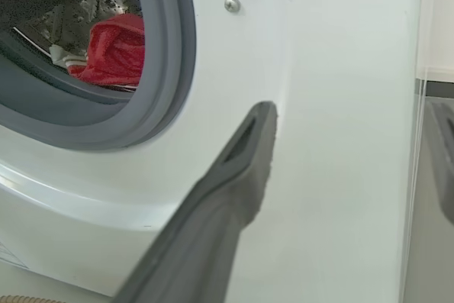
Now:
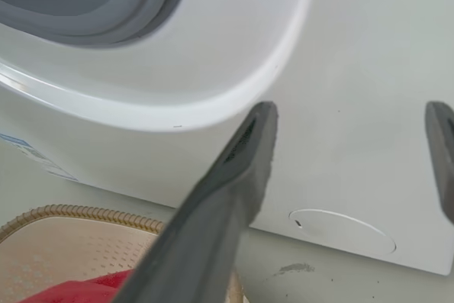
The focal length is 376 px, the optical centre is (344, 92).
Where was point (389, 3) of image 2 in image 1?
[335, 151]
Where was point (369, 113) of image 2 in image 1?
[320, 225]
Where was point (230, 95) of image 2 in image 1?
hidden
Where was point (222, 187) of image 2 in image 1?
on the gripper
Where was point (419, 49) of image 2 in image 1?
[357, 182]
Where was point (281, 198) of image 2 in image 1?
[238, 295]
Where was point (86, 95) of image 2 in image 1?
[64, 190]
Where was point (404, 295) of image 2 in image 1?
out of view
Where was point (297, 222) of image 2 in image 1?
out of view
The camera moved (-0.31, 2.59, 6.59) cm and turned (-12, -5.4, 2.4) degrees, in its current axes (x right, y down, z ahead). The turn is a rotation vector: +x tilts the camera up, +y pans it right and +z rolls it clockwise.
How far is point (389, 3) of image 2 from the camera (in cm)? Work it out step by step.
Same point in image 1: (335, 151)
Lens distortion: small
With the camera's turn undone = (335, 151) rotated by (12, 5.4, -2.4) degrees = (371, 71)
Parallax in y = 71 - 3 = 68 px
Pixels from centre = 71 - 92 = -21 px
Depth = (focal length · move down - pixels from centre · move ahead) / parallax = (376 · 2.59 - (-21) · 6.59) / 68 = (973.84 - (-138.39)) / 68 = 1112.23 / 68 = 16.4 cm
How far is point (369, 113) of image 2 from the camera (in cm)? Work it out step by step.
Same point in image 1: (320, 225)
Lens distortion: small
With the camera's turn undone = (320, 225) rotated by (12, 5.4, -2.4) degrees = (360, 141)
Parallax in y = 141 - 113 = 28 px
Pixels from centre = 141 - 92 = 49 px
Depth = (focal length · move down - pixels from centre · move ahead) / parallax = (376 · 2.59 - 49 · 6.59) / 28 = (973.84 - 322.91) / 28 = 650.93 / 28 = 23.2 cm
